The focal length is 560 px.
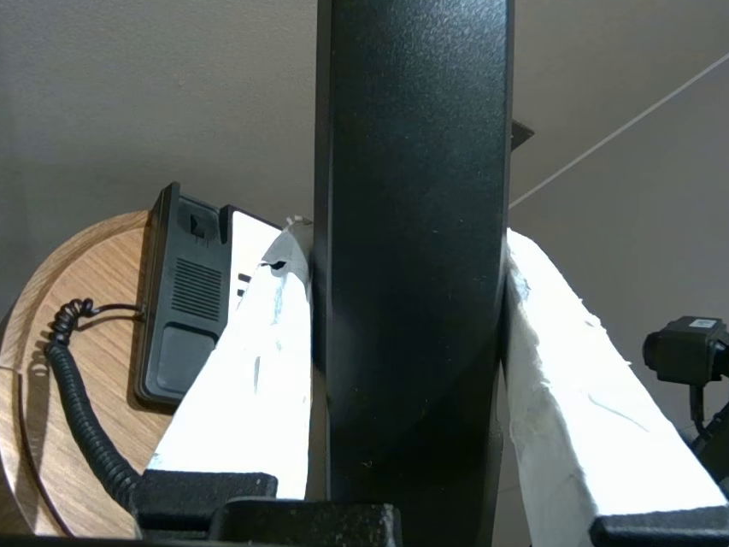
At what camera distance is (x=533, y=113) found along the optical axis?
0.840 metres

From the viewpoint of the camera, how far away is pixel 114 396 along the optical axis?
0.448m

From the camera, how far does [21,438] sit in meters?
0.382

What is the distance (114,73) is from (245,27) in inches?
4.89

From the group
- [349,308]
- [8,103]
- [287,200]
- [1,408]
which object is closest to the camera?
[349,308]

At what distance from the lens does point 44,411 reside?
1.318ft

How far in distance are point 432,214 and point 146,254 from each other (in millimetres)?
472

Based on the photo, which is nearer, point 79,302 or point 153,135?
point 79,302

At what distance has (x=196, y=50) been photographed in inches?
19.82

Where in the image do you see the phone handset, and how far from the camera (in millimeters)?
(411, 168), 109 millimeters

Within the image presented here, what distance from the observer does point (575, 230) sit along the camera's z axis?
3.459 ft

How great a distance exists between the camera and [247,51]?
52.8cm

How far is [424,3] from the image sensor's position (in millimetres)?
104

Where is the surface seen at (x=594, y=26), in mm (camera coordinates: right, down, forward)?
(289, -312, 699)

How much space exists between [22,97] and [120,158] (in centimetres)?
12.6

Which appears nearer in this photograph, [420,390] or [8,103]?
[420,390]

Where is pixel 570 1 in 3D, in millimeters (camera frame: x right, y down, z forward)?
(239, -316, 643)

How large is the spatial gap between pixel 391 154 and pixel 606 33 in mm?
747
